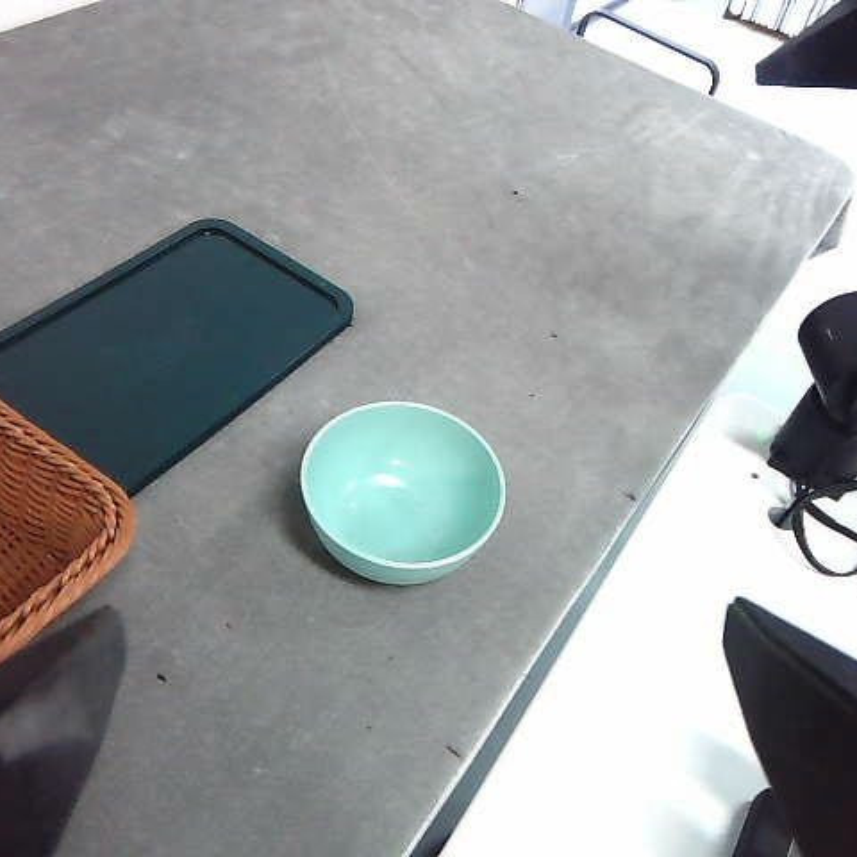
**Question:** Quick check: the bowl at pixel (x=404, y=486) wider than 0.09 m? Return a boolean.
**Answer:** True

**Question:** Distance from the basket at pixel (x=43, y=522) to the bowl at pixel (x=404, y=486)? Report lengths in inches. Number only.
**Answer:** 8.2

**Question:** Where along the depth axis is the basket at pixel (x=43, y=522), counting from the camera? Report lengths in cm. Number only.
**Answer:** 44.8

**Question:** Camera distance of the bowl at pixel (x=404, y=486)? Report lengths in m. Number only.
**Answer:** 0.519

